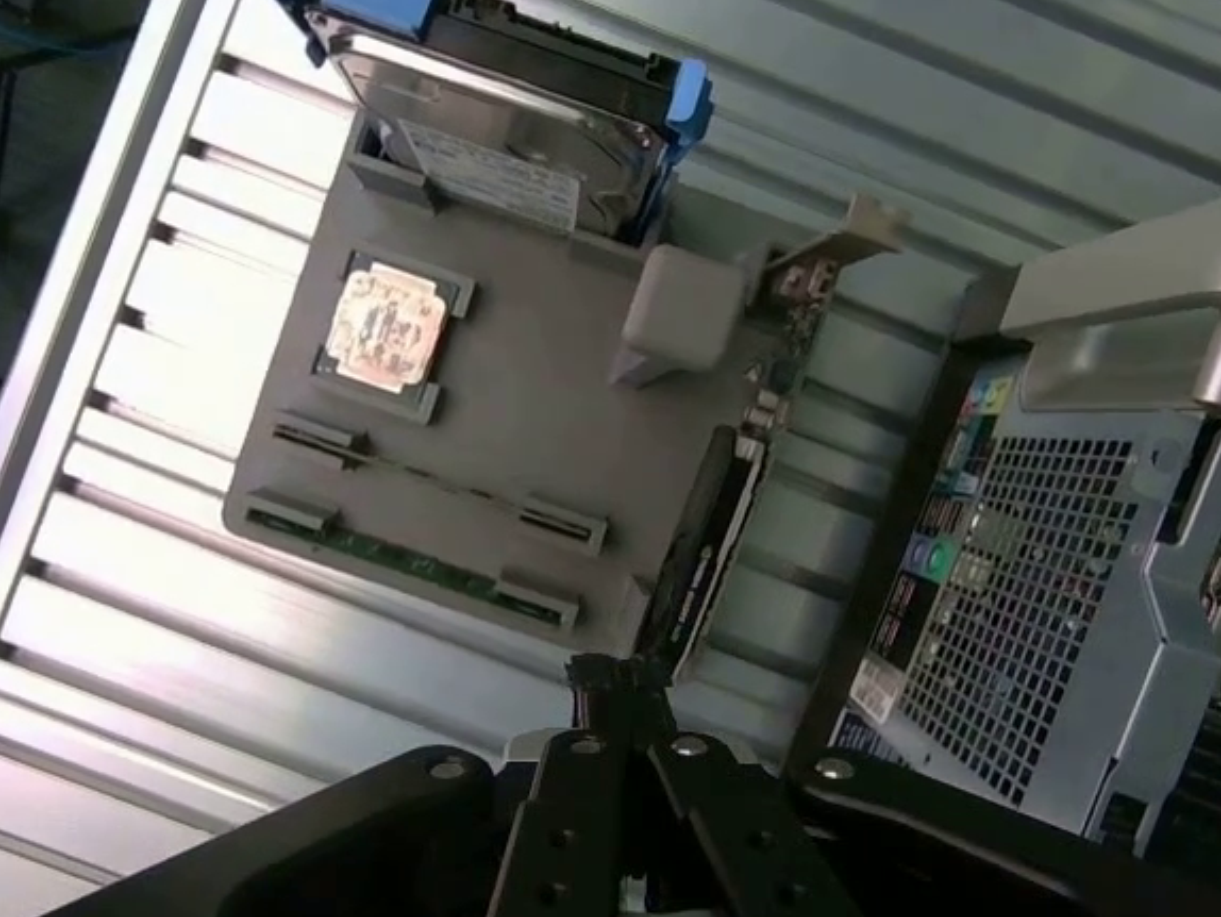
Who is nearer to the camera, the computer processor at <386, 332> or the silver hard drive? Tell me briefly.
That would be the silver hard drive.

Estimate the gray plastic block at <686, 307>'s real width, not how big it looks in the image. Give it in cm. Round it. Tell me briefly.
3 cm wide.

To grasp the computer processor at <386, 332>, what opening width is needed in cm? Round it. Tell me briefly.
4 cm or so.

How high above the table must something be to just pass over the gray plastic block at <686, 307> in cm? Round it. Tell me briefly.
Its top is 15 cm up.

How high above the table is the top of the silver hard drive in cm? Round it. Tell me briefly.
It reaches 15 cm.

